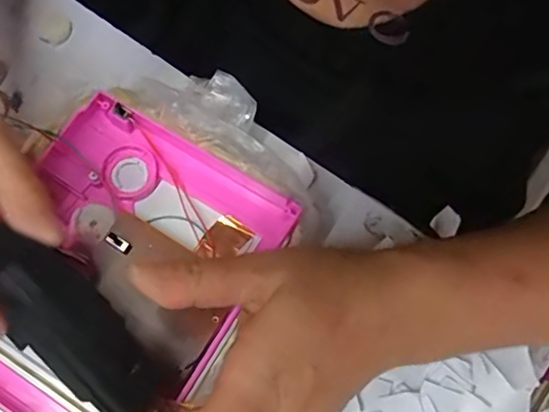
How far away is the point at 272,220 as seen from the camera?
29.2cm

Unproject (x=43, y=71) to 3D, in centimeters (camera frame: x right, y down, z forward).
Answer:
(-15.4, -8.9, 34.5)

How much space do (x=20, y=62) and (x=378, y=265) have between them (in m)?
0.267

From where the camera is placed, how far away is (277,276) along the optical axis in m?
0.223

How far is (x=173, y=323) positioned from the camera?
26.8 centimetres

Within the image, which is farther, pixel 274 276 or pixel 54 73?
pixel 54 73

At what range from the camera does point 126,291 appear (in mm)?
264

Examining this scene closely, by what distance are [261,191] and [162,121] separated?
0.068 metres

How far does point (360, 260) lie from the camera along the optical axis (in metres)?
0.240

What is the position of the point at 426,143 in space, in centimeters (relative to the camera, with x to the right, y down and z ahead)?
(10.7, -4.4, 41.4)

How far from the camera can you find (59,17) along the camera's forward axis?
35.7 centimetres

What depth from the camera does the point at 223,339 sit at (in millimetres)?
260

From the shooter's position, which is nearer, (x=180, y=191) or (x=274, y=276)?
(x=274, y=276)

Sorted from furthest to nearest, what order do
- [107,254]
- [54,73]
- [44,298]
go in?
[54,73] → [107,254] → [44,298]

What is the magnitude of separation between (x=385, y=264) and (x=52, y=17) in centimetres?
27.6

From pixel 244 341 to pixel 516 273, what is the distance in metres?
0.123

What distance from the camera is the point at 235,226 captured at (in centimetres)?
29.2

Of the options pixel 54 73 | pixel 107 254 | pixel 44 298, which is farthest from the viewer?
pixel 54 73

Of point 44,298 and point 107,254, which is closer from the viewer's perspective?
point 44,298

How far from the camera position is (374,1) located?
25.6cm

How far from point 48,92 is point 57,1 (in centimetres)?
6.9

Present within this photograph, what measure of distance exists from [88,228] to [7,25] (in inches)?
6.86

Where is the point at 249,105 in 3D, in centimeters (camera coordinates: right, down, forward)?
(-1.6, -5.6, 30.9)
